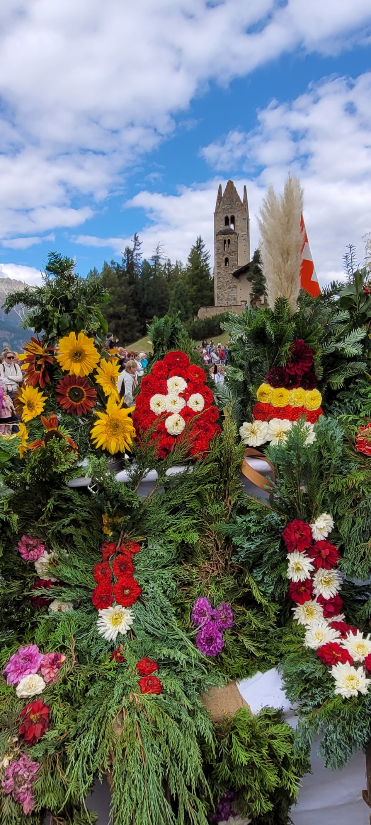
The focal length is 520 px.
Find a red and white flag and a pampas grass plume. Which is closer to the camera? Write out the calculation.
Red and white flag: at (307, 265), depth: about 265.4 cm
Pampas grass plume: at (283, 242), depth: about 226.6 cm
Comparison: 226.6 < 265.4
Closer: pampas grass plume
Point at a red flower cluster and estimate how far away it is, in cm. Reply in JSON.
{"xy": [191, 417], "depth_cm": 220.3}
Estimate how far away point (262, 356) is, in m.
2.310
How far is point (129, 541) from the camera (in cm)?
196.7
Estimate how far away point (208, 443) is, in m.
2.185
